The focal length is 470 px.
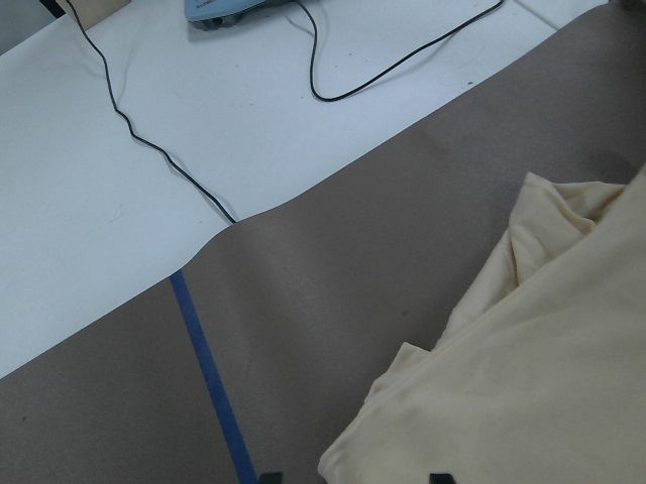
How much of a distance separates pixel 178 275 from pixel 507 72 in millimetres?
275

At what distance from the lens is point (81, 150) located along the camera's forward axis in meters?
0.571

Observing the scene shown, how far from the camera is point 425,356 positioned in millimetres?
257

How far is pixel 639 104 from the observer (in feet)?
0.981

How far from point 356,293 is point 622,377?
0.472ft

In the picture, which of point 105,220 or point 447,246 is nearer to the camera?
point 447,246

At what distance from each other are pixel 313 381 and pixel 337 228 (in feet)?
0.330

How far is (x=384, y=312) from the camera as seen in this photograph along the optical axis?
0.278 metres

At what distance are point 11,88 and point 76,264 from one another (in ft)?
1.197

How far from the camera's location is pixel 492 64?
46.3 centimetres

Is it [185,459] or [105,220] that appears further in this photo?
[105,220]

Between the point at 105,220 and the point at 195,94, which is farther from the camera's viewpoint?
the point at 195,94

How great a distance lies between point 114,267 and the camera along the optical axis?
1.538 feet

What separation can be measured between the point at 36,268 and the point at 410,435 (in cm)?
43.7

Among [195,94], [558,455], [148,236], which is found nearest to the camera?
[558,455]

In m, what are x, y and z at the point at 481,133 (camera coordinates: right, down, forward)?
(0.107, -0.075, 0.318)

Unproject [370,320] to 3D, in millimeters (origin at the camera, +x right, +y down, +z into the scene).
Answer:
(28, 45, 278)

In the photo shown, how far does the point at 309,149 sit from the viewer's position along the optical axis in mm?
479

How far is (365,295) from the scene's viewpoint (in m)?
0.286

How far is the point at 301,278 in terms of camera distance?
302 millimetres

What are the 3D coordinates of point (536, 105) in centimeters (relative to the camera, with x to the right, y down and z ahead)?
(14.4, -9.5, 31.8)

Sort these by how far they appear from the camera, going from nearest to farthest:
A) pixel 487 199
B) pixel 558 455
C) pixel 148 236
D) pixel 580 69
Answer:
pixel 558 455 < pixel 487 199 < pixel 580 69 < pixel 148 236

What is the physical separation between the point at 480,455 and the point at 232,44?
54.3 cm
